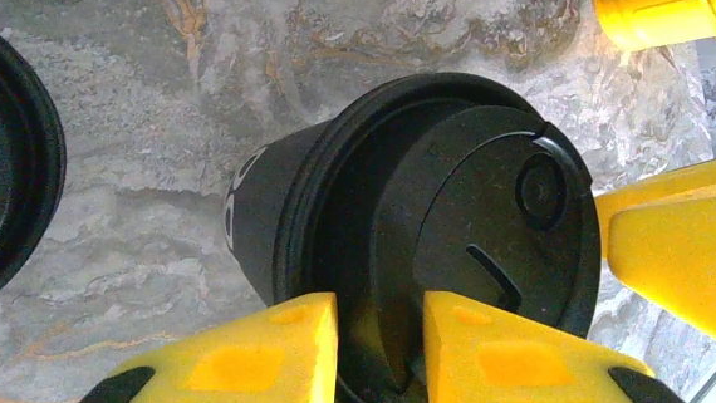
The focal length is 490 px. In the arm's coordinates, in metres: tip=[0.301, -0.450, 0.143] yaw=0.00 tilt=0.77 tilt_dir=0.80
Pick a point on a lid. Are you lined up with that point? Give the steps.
Lid: at (491, 211)
Spot straight below the gripper: (378, 320)
Offset right in the picture: about 0.029 m
Offset up in the picture: about 0.019 m
Picture right, in the arm's axes = (cos(yaw), sin(yaw)) = (cos(0.00), sin(0.00)) = (1.000, 0.000)
Picture up, in the arm's axes = (-sin(yaw), cos(yaw)) = (0.000, 1.000)
Move = offset right * picture right + offset up * picture up = 0.029 * (1.000, 0.000) + 0.019 * (0.000, 1.000) = (0.029, 0.019) m
Goal = tip + move = (0.301, -0.450) + (0.029, 0.019) = (0.330, -0.431) m
Distance to move = sqrt(0.029^2 + 0.019^2) = 0.035 m
Lined up (within 0.02 m)? 0.035 >= 0.02, so no
